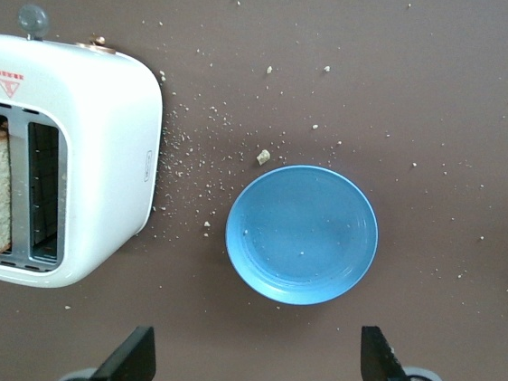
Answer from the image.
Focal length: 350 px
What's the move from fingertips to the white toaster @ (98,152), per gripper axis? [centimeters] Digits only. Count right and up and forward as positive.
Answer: -14.6, +9.2, +14.1
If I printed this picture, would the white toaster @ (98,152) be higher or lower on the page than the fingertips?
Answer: higher
